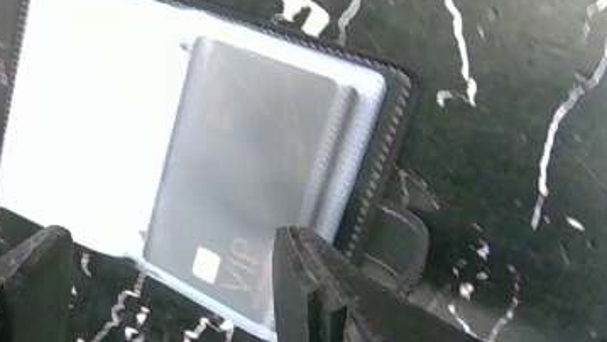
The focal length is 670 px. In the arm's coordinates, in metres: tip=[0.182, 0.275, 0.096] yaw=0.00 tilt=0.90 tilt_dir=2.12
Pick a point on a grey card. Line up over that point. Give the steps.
Grey card: at (249, 175)
Going straight down, the gripper lands at: (301, 188)
Error right in the image ≈ -0.018 m
Error up in the image ≈ 0.002 m
Image right, in the arm's axes = (cos(yaw), sin(yaw)) = (cos(0.00), sin(0.00)) = (1.000, 0.000)
Image up, in the arm's axes = (-sin(yaw), cos(yaw)) = (0.000, 1.000)
Move = error right · image right + error up · image up = -0.018 · (1.000, 0.000) + 0.002 · (0.000, 1.000) = (-0.018, 0.002) m
New position = tip + move = (0.182, 0.275) + (-0.018, 0.002) = (0.164, 0.277) m
Distance to move = √((-0.018)² + 0.002²) = 0.018 m
Lined up before the move (within 0.02 m)? 0.018 < 0.02, so yes
